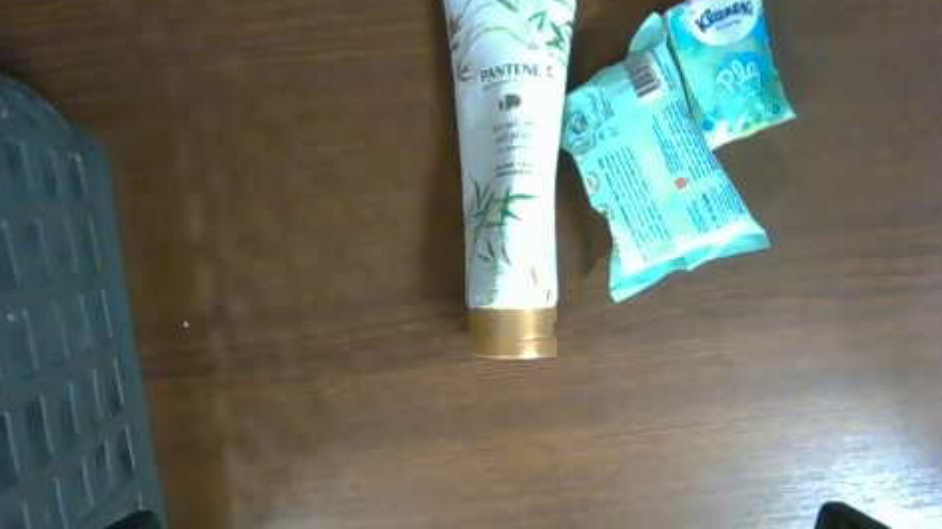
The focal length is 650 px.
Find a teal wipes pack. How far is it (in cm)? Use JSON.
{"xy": [663, 194], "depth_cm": 32.7}
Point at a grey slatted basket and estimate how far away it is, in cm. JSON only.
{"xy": [2, 436], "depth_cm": 24.2}
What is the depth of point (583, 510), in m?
0.396
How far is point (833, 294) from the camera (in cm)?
37.6
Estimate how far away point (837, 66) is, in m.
0.356
